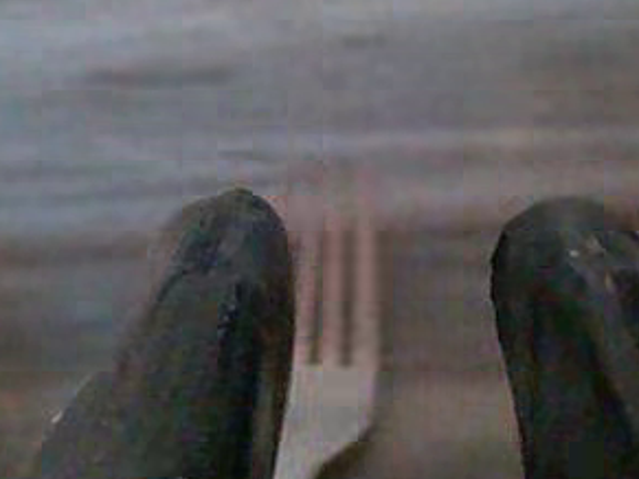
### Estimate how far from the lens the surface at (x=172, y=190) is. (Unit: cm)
18.4

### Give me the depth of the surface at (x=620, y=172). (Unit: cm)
17.6

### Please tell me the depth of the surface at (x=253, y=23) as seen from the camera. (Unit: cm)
24.1

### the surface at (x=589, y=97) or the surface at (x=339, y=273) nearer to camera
surface at (x=339, y=273)

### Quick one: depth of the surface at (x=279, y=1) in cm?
24.9

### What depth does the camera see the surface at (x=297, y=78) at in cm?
21.6

